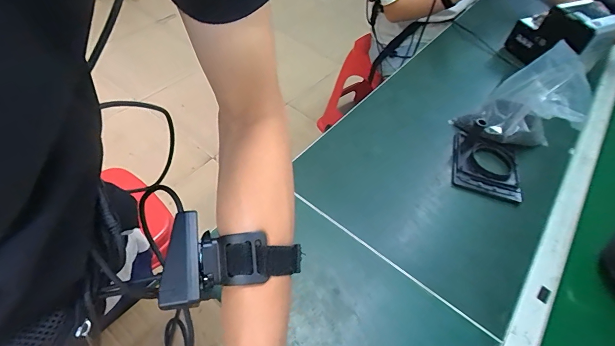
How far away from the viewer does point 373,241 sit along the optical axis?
0.548 m

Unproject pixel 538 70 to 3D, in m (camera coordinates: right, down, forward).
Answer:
(0.411, -0.182, 0.645)

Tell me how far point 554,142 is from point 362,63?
78.1cm

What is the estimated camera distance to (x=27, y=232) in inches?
8.14

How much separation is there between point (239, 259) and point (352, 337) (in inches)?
10.67

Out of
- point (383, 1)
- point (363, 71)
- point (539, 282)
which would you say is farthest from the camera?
point (363, 71)

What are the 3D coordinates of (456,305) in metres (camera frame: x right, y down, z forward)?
(0.203, 0.181, 0.495)

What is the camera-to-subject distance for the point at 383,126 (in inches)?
29.18

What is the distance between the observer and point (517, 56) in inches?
36.06

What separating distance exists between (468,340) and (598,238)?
0.356m

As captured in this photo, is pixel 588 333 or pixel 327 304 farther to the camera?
pixel 588 333

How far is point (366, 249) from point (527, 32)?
802 mm

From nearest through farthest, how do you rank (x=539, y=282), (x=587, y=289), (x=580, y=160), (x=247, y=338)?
(x=247, y=338) → (x=539, y=282) → (x=587, y=289) → (x=580, y=160)

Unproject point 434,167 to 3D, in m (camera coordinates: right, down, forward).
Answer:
(0.231, -0.009, 0.661)

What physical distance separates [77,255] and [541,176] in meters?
0.725

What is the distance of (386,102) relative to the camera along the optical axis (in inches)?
29.87

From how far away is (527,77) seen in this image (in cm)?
67.0

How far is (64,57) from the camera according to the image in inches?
7.08

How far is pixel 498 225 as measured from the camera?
583 mm

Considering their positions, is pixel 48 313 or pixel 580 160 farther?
pixel 580 160

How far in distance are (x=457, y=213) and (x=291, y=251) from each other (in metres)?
0.419

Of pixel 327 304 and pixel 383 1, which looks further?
pixel 383 1

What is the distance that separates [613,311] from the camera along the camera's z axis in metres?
0.563
